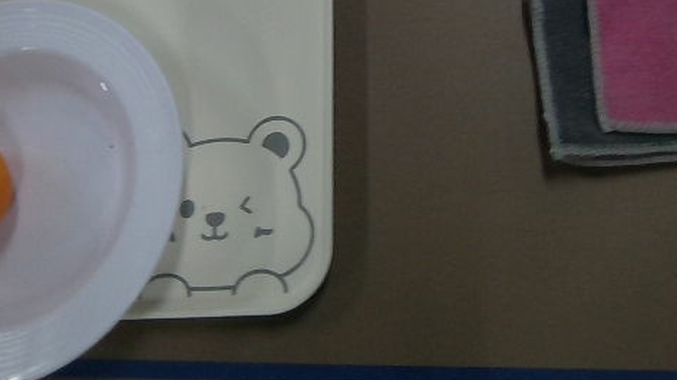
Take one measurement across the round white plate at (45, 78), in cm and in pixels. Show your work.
Actual size ≈ 22.3 cm
Edges: (55, 2), (55, 369)
Size in pixels = 369 - 2 = 367 px
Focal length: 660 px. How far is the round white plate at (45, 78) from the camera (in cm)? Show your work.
Distance from the camera = focal length × actual size / size in pixels = 660 × 22.3 / 367 = 40.1 cm
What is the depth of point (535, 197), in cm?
36.3
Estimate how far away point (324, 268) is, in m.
0.364
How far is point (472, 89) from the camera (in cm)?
38.3
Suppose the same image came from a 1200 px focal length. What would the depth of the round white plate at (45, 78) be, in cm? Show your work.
Distance from the camera = focal length × actual size / size in pixels = 1200 × 22.3 / 367 = 72.9 cm
